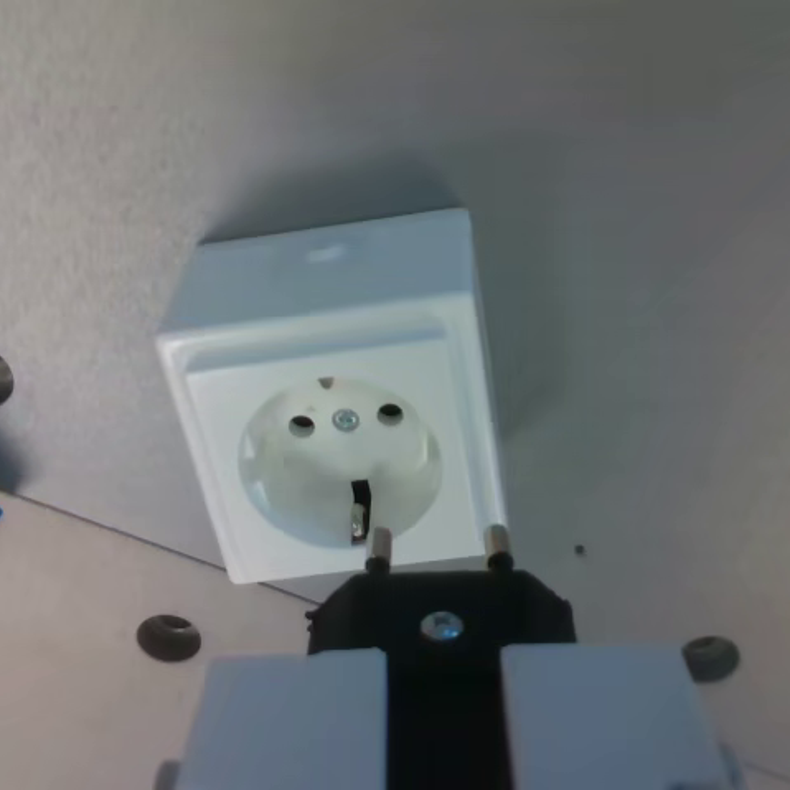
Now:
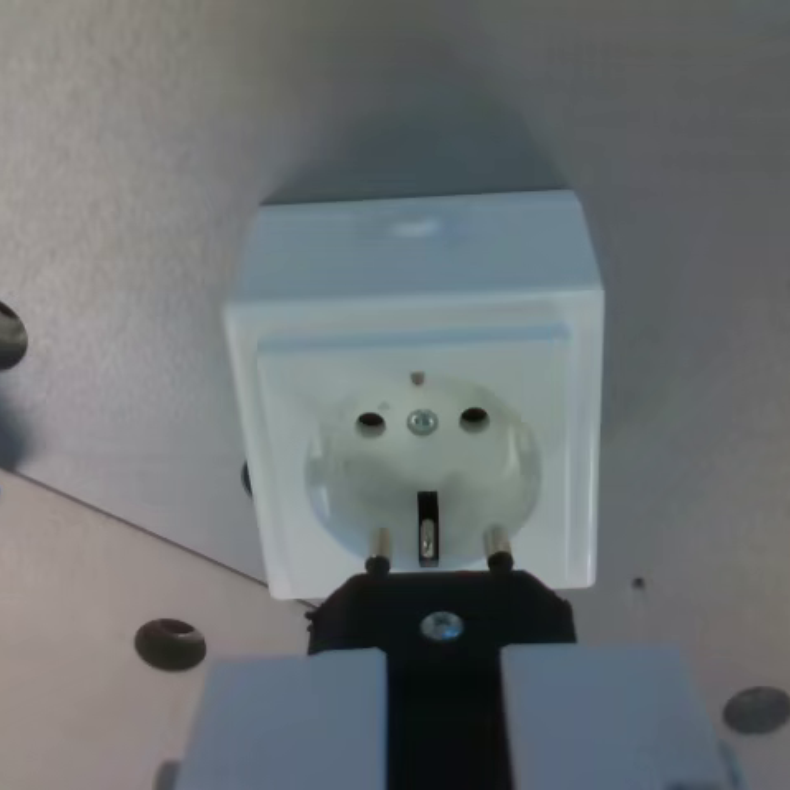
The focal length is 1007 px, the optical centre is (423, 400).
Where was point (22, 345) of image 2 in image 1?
[9, 383]
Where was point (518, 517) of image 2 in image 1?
[429, 497]
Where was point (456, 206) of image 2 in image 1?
[362, 232]
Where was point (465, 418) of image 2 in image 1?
[383, 413]
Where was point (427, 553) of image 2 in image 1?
[357, 533]
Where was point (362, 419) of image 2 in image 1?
[294, 422]
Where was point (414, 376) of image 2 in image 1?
[323, 381]
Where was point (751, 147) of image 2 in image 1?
[613, 157]
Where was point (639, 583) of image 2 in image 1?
[580, 550]
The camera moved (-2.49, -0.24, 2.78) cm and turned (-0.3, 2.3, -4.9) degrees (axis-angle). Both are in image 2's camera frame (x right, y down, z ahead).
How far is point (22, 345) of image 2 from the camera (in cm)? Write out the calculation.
In image 1: (9, 383)
Lens distortion: small
With the camera's turn undone = (9, 383) rotated by (0.3, -2.3, 4.9) degrees = (-36, 340)
Parallax in x = -36 - 22 = -58 px
Pixels from centre = -36 - 423 = -459 px
Depth = (focal length * move right - pixels from centre * move ahead) / parallax = (1007 * (-2.49) - (-459) * 2.78) / (-58) = (-2507.43 - (-1276.02)) / (-58) = -1231.41 / (-58) = 21.2 cm
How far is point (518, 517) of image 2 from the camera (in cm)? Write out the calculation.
In image 1: (429, 497)
Lens distortion: small
With the camera's turn undone = (429, 497) rotated by (0.3, -2.3, 4.9) degrees = (381, 490)
Parallax in x = 381 - 518 = -137 px
Pixels from centre = 381 - 423 = -42 px
Depth = (focal length * move right - pixels from centre * move ahead) / parallax = (1007 * (-2.49) - (-42) * 2.78) / (-137) = (-2507.43 - (-116.76)) / (-137) = -2390.67 / (-137) = 17.5 cm
